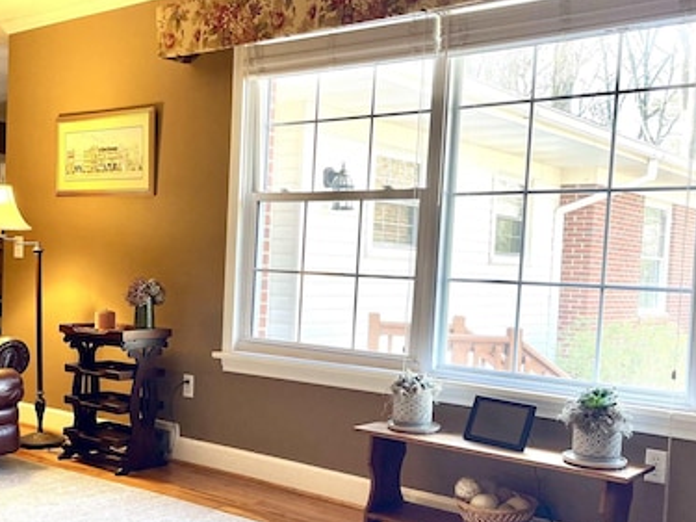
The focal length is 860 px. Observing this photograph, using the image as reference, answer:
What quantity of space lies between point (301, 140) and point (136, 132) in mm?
1064

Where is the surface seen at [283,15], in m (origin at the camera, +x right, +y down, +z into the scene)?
(-0.30, -1.12, 3.98)

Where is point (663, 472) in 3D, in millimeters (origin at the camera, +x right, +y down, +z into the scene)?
(1101, 746, 3080)

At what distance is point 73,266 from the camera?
5.04 metres

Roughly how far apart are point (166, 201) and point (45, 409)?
1.54 meters

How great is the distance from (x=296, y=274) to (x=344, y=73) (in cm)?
98

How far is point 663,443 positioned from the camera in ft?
10.2

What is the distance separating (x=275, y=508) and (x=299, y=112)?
6.20ft

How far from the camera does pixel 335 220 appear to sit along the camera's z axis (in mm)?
4085

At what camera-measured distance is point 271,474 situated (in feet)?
13.5

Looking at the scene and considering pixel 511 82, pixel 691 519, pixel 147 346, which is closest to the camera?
pixel 691 519

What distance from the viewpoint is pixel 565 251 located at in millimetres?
3448

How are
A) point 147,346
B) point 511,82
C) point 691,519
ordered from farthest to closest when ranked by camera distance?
point 147,346 → point 511,82 → point 691,519

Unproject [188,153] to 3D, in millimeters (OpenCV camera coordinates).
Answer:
(-846, -568, 4510)

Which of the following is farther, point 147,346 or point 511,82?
point 147,346

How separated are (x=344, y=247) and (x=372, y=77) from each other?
2.59 feet

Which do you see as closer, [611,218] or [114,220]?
[611,218]

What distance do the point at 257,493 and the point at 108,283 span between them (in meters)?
1.64

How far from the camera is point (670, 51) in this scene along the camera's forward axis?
323cm

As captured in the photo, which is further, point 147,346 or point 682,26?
point 147,346

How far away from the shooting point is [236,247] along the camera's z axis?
14.1 ft

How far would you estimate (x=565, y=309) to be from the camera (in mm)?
3425

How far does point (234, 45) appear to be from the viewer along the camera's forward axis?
4126mm
